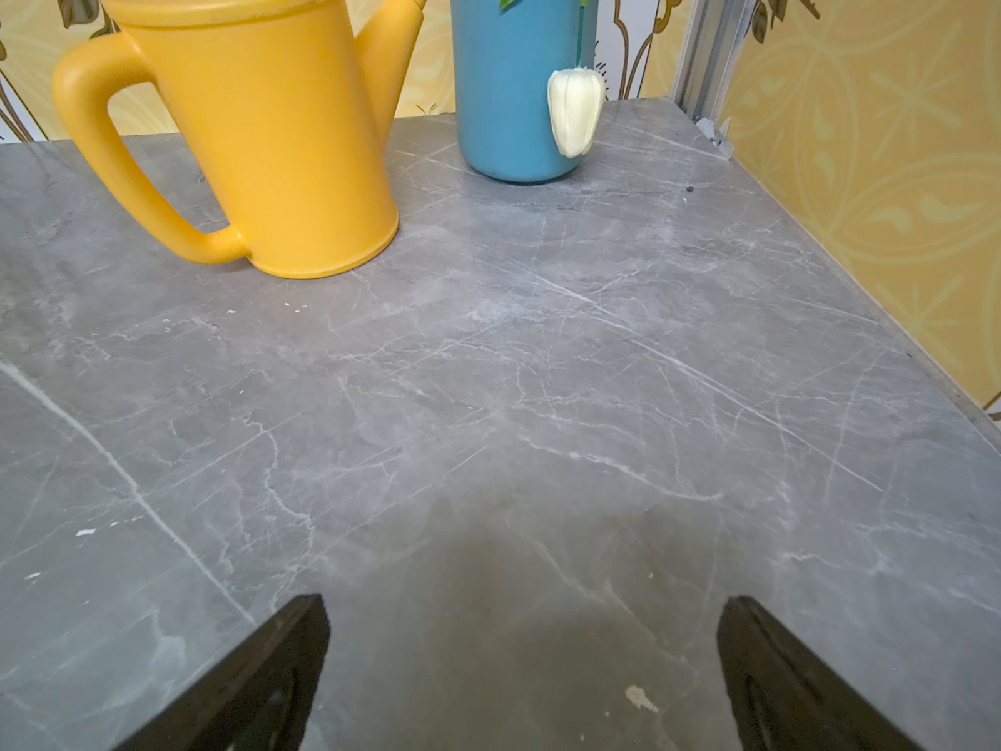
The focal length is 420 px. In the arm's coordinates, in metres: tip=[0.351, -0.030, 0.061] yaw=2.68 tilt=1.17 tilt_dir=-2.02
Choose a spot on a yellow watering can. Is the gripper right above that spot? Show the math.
Yellow watering can: pixel (279, 95)
Spot straight below the gripper: (515, 661)
Offset right in the image ≈ -0.102 m
Offset up in the image ≈ 0.183 m
Image right, in the arm's axes = (cos(yaw), sin(yaw)) = (cos(2.68), sin(2.68)) = (-0.895, 0.445)
Image up, in the arm's axes = (-sin(yaw), cos(yaw)) = (-0.445, -0.895)
Move = offset right · image right + offset up · image up = -0.102 · (-0.895, 0.445) + 0.183 · (-0.445, -0.895) = (0.010, -0.209) m
Target = tip + move = (0.351, -0.030) + (0.010, -0.209) = (0.361, -0.239) m
Length of the move = √(0.010² + (-0.209)²) = 0.209 m
Lined up (within 0.02 m)? 0.209 ≥ 0.02, so no
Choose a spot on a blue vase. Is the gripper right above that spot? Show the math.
Blue vase: pixel (512, 45)
Spot straight below the gripper: (515, 661)
Offset right in the image ≈ -0.001 m
Offset up in the image ≈ 0.272 m
Image right, in the arm's axes = (cos(yaw), sin(yaw)) = (cos(2.68), sin(2.68)) = (-0.895, 0.445)
Image up, in the arm's axes = (-sin(yaw), cos(yaw)) = (-0.445, -0.895)
Move = offset right · image right + offset up · image up = -0.001 · (-0.895, 0.445) + 0.272 · (-0.445, -0.895) = (-0.120, -0.244) m
Target = tip + move = (0.351, -0.030) + (-0.120, -0.244) = (0.231, -0.274) m
Length of the move = √((-0.120)² + (-0.244)²) = 0.272 m
Lined up (within 0.02 m)? 0.272 ≥ 0.02, so no
